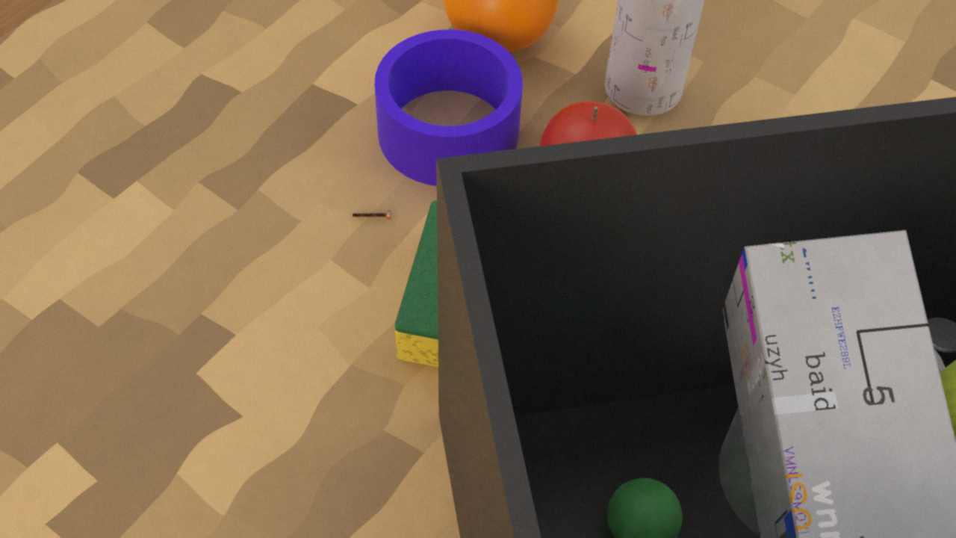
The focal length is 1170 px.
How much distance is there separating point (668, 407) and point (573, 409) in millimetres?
53

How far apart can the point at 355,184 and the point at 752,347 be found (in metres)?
0.337

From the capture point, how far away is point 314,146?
766mm

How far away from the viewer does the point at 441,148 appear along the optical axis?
718 millimetres

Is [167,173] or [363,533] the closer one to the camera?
[363,533]

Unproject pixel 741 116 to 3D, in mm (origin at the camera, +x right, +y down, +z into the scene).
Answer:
(178, -103, 790)

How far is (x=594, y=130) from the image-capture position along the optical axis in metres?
0.703

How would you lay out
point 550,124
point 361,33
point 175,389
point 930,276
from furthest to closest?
point 361,33 → point 550,124 → point 175,389 → point 930,276

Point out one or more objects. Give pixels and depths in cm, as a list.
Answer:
- bolt (374, 214): 72.9 cm

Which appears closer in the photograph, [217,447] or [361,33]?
[217,447]

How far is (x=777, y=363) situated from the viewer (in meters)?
0.461

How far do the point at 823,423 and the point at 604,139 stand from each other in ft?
0.467

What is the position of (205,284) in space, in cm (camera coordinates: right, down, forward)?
(-16.3, 0.9, 70.1)

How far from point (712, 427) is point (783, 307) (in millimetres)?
195

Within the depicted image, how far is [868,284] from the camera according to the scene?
470 mm

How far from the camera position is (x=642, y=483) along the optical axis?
59.2 centimetres

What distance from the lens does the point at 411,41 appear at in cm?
75.6

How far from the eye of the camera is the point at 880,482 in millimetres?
441
